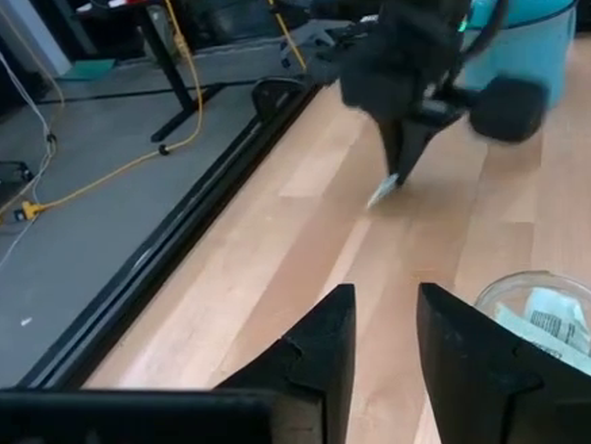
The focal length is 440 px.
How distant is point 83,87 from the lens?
4.162 m

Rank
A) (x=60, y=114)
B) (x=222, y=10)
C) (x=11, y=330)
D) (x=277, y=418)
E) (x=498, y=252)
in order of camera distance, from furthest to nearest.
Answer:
1. (x=60, y=114)
2. (x=222, y=10)
3. (x=11, y=330)
4. (x=498, y=252)
5. (x=277, y=418)

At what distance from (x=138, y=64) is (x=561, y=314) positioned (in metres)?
4.562

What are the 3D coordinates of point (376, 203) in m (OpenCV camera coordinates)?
(0.073, -0.016, 0.386)

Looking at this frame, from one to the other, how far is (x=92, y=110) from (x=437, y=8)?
12.550 feet

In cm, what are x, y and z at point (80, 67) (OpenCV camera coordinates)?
(-202.2, -146.6, 437.2)

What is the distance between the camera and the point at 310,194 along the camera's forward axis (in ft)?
1.401

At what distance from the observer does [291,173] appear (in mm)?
465

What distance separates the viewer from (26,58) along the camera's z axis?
4113 millimetres

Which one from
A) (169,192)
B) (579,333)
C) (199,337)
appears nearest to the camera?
(579,333)

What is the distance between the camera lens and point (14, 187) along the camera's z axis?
2798 mm

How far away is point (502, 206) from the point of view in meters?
0.335

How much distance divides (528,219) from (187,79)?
10.284 ft

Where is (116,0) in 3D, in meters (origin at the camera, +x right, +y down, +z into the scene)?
(-0.851, -1.063, 2.205)

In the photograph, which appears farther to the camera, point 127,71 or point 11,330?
point 127,71

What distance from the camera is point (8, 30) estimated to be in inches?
156.60

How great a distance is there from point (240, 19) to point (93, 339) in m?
3.572

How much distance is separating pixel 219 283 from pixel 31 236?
232.8 cm

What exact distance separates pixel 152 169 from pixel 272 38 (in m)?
1.638

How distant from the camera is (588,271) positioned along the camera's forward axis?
0.267 meters

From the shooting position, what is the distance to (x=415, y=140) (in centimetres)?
34.2

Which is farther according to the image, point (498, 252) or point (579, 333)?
point (498, 252)

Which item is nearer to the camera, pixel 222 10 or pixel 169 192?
pixel 169 192
